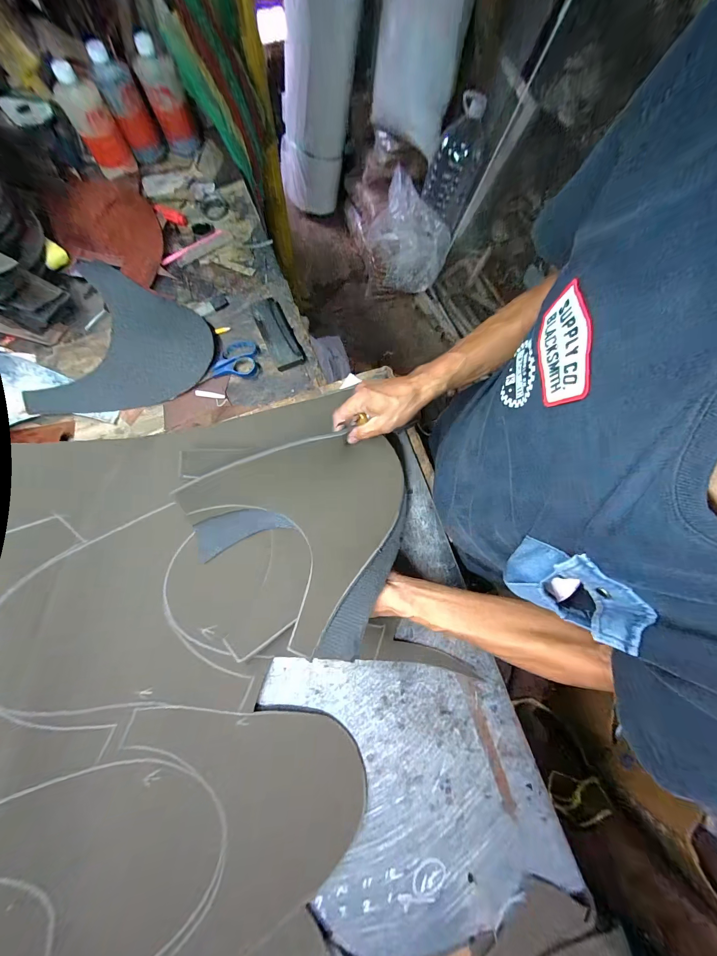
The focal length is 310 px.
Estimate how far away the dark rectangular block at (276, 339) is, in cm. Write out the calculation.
Opposite edges: (260, 301), (294, 367)
Physical span ≈ 13.9 cm
Span in the image = √((294 - 260)² + (367 - 301)²) = 74 px
Depth = focal length × physical span / span in the image = 310 × 13.9 / 74 = 58.2 cm
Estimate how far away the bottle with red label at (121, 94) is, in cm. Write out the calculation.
Opposite edges: (93, 38), (156, 164)
Physical span ≈ 28.6 cm
Span in the image = √((156 - 93)² + (164 - 38)²) = 141 px
Depth = focal length × physical span / span in the image = 310 × 28.6 / 141 = 62.9 cm
